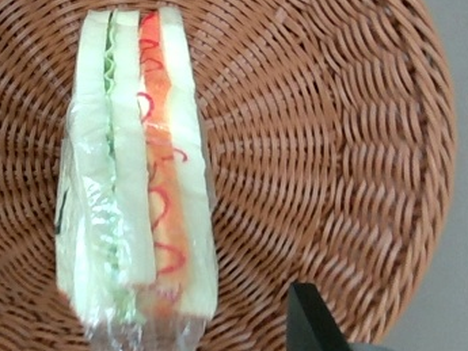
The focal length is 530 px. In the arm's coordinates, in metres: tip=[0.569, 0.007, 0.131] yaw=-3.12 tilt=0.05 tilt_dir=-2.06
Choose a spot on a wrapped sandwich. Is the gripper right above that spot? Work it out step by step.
Wrapped sandwich: pixel (134, 212)
Where the gripper would land: (138, 278)
Gap right in the picture ~ -0.002 m
Gap up in the picture ~ 0.018 m
Picture right, in the arm's axes = (cos(yaw), sin(yaw)) = (cos(-3.12), sin(-3.12)) = (-1.000, -0.022)
Picture up, in the arm's axes = (-sin(yaw), cos(yaw)) = (0.022, -1.000)
Move = gap right * picture right + gap up * picture up = -0.002 * (-1.000, -0.022) + 0.018 * (0.022, -1.000) = (0.002, -0.018) m
Goal = tip + move = (0.569, 0.007) + (0.002, -0.018) = (0.571, -0.011) m
Distance to move = sqrt(0.002**2 + (-0.018)**2) = 0.018 m
Lined up (within 0.02 m)? 0.018 < 0.02, so yes
